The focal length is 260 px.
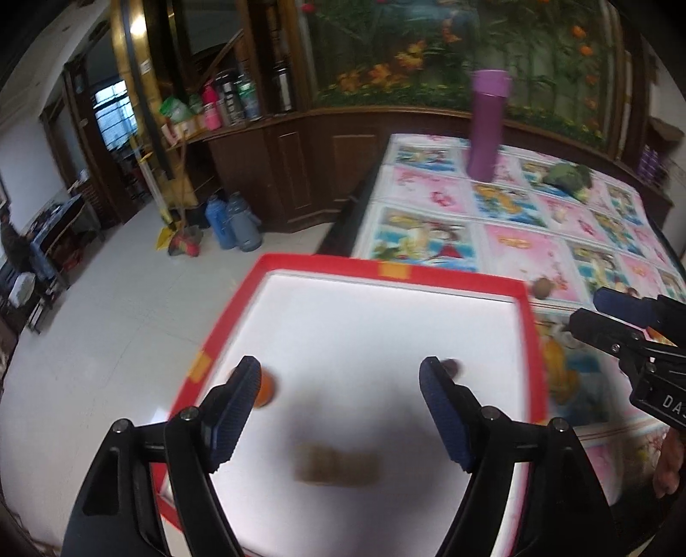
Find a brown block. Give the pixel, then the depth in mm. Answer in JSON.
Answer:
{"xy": [338, 464], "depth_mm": 147}

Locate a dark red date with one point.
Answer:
[450,366]

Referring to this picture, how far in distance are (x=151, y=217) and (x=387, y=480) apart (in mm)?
3150

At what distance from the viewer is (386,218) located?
0.33 meters

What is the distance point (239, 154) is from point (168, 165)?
0.73 metres

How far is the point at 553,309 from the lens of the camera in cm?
21.8

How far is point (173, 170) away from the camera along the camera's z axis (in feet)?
4.92

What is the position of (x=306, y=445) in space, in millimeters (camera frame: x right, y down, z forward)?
(-20, 93, 137)

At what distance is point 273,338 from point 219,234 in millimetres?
1532

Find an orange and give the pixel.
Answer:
(265, 387)

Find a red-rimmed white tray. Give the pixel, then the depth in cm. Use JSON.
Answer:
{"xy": [386, 271], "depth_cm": 23.5}

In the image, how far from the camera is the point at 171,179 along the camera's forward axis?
61.12 inches

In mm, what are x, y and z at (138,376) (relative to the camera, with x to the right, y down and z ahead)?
(-1059, 452, 1031)

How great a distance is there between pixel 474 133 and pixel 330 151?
43.39 inches

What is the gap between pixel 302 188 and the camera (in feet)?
4.84

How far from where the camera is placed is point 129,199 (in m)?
2.44

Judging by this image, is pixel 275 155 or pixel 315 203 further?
pixel 315 203

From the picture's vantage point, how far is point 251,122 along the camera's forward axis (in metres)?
1.19

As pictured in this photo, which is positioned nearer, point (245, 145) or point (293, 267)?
point (293, 267)

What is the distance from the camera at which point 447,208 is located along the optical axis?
14.02 inches
